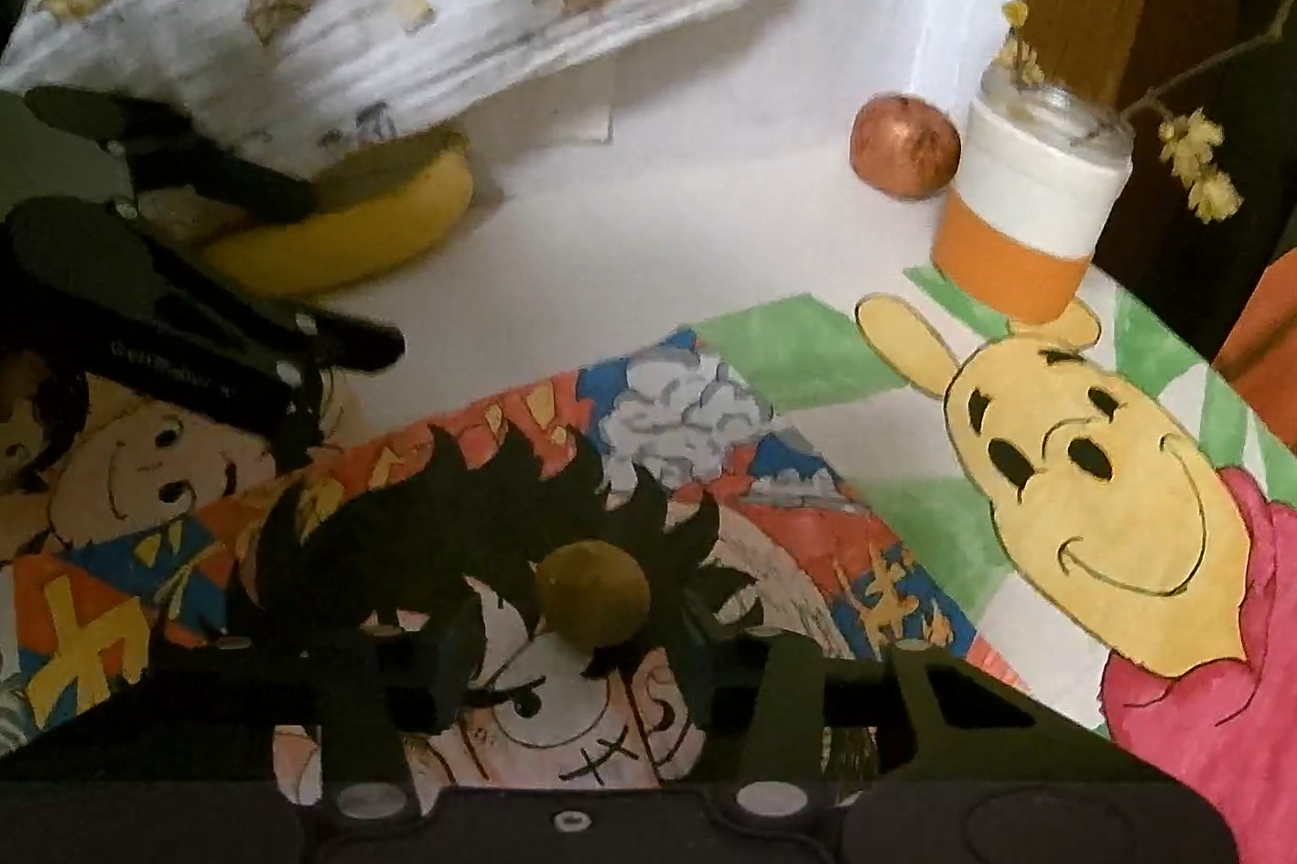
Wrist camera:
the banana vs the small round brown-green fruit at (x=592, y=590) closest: the small round brown-green fruit
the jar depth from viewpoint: 8.6 inches
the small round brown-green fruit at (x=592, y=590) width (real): 1.1 inches
